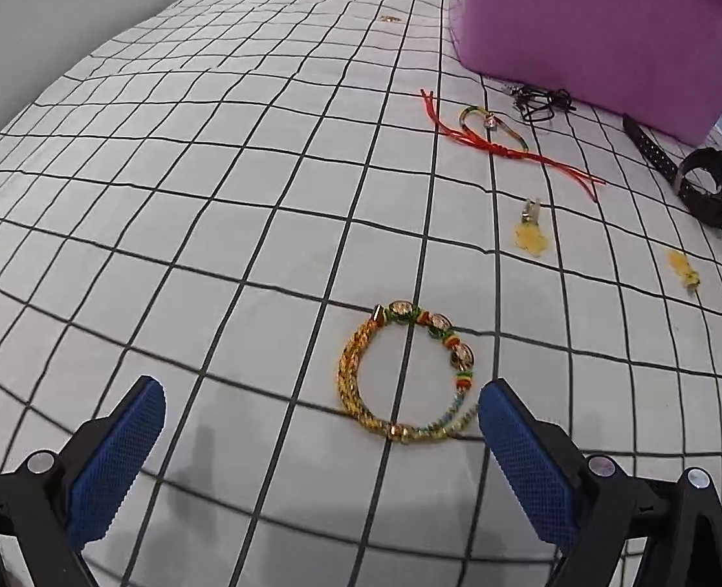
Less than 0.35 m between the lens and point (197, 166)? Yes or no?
Yes
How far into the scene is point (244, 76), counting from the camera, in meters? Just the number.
0.281
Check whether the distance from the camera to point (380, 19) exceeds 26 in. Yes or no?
No
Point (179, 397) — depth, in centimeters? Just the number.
14.4
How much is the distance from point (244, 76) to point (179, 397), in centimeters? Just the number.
25.9
